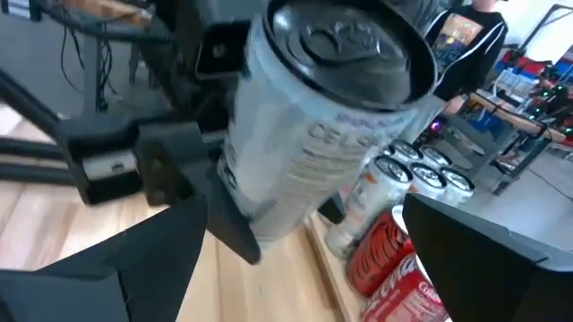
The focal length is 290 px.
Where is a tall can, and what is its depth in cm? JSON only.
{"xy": [382, 184], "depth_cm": 36.0}
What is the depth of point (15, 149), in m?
0.42
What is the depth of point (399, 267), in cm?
31.0
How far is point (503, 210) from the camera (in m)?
2.86
